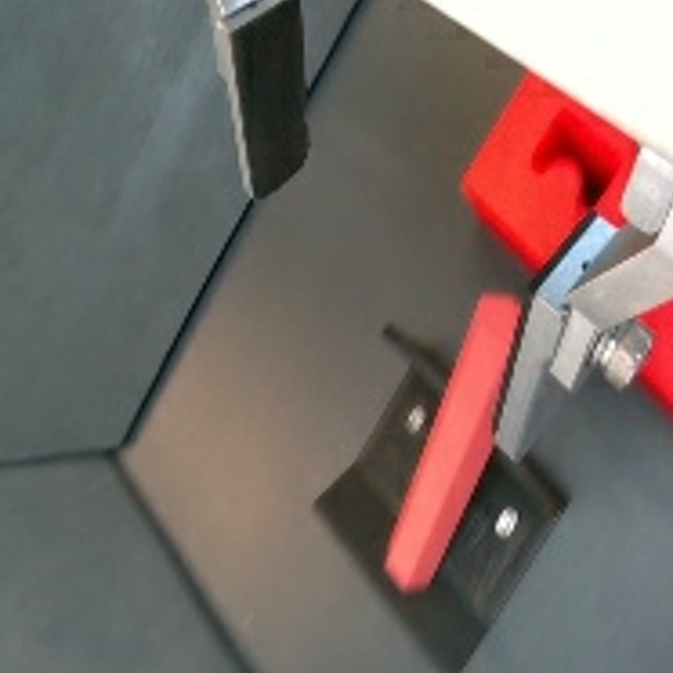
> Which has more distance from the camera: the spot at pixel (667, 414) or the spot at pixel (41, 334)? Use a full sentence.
For the spot at pixel (41, 334) versus the spot at pixel (667, 414), the deeper object is the spot at pixel (41, 334).
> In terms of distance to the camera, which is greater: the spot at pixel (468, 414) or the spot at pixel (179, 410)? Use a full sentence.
Checking the spot at pixel (468, 414) against the spot at pixel (179, 410), the farther from the camera turns out to be the spot at pixel (179, 410).
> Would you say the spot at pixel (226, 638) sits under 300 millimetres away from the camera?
no
